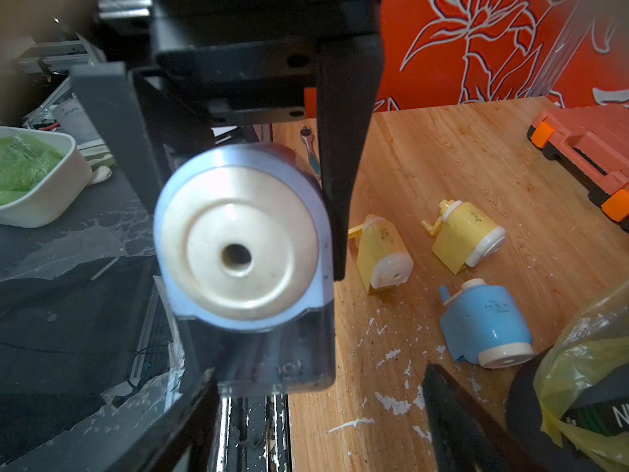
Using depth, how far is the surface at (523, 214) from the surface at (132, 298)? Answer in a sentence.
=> Between the surface at (523, 214) and the surface at (132, 298), the distance is 24.4 in.
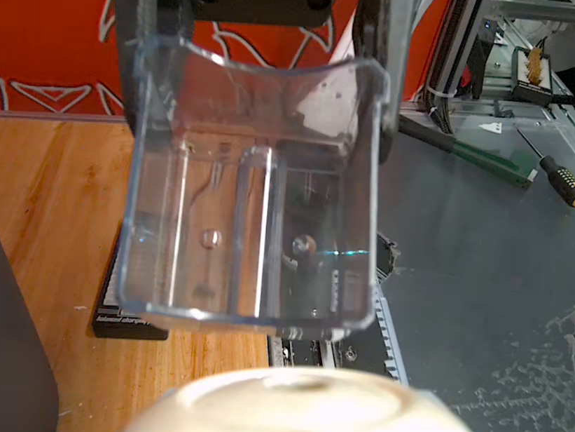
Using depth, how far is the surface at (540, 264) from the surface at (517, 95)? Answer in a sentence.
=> Between the surface at (540, 264) and the surface at (517, 95), the distance is 15.2 in.
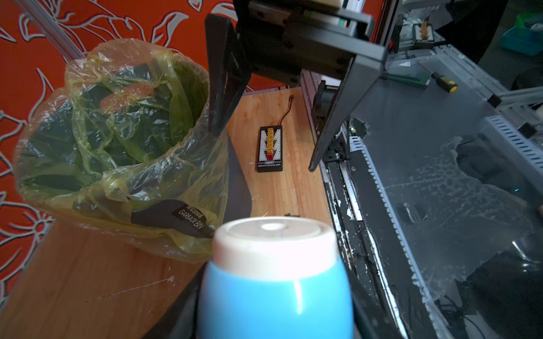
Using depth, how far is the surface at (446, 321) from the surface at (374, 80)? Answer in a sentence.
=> Between the surface at (446, 321) and the surface at (374, 80), the distance is 15.2 in.
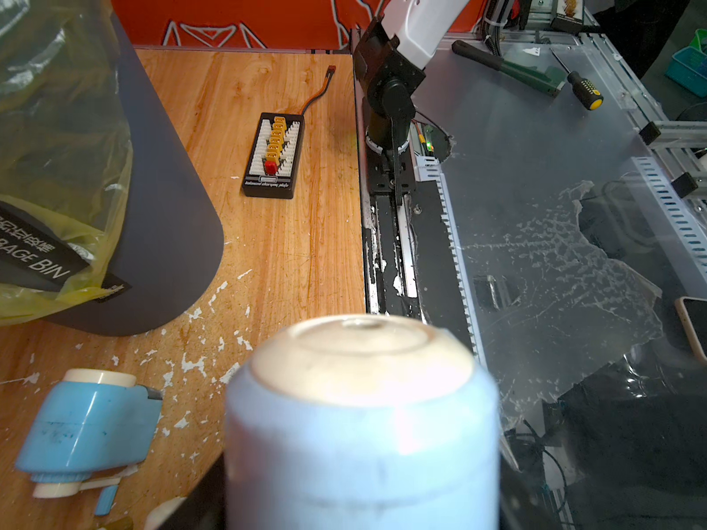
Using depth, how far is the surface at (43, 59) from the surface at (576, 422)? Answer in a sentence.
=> Between the surface at (43, 59) and the surface at (576, 422), the distance is 18.6 in.
